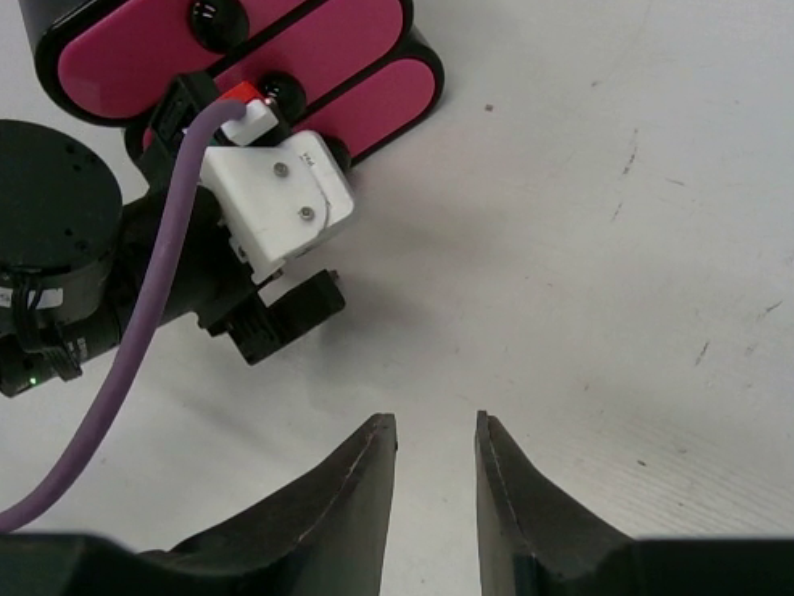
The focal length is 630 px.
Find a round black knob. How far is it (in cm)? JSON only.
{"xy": [219, 21], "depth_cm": 32.0}
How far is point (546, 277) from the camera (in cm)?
38.6
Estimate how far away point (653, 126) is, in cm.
39.9
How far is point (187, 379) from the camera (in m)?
0.442
